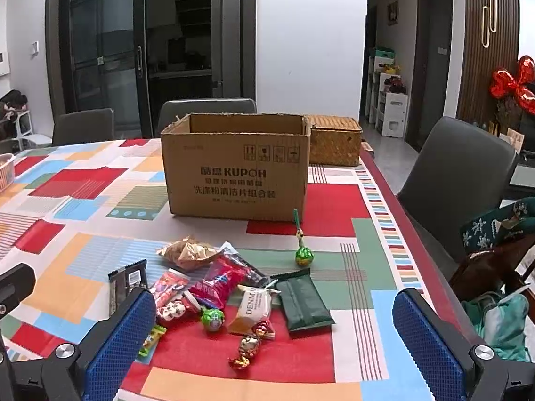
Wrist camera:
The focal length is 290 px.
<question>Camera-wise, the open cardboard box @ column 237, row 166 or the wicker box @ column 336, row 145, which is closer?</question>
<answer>open cardboard box</answer>
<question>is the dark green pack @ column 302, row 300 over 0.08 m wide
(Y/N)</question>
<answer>N.</answer>
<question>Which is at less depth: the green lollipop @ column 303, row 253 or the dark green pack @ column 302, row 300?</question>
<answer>dark green pack</answer>
